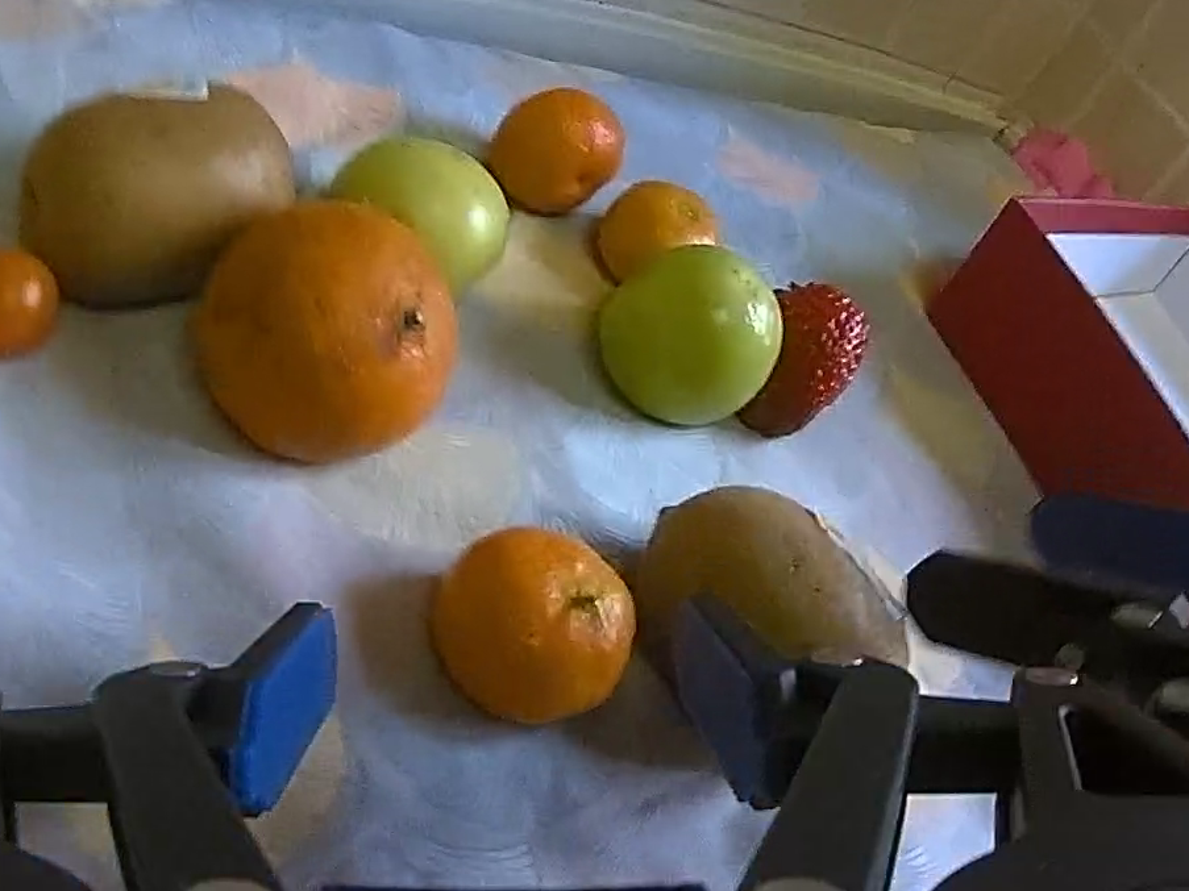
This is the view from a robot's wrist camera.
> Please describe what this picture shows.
Assorted fruit lies on a pastel-patterned cloth, with an open box at the right and dark gripper fingers with blue pads in the foreground.
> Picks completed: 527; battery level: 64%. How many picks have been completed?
527 picks.
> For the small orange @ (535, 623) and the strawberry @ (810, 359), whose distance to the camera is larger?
The strawberry.
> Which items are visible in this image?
Oranges, kiwis, green fruits, a strawberry, a box and a gripper.
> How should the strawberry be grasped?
Gently, with minimal pressure to avoid bruising.
